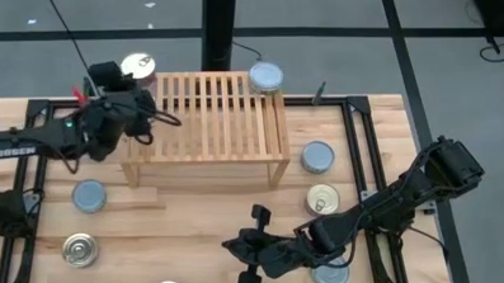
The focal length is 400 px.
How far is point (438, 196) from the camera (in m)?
0.683
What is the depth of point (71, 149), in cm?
72.7
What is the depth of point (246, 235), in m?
0.796
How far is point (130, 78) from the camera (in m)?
0.868
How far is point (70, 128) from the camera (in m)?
0.735
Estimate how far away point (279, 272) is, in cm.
72.2
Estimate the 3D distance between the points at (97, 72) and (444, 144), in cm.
64.0
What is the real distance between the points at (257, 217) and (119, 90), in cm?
39.0
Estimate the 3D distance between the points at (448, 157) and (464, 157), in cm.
2.2
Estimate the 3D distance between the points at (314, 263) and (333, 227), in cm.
7.4
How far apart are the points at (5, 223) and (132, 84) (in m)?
0.427
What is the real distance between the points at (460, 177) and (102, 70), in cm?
65.7
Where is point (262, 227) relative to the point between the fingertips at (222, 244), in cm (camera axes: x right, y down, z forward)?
8.2, -4.5, -4.5
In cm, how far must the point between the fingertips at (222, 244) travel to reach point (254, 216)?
11.1
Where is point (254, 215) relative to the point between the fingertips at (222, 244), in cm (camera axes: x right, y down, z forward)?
6.4, -7.4, -5.4
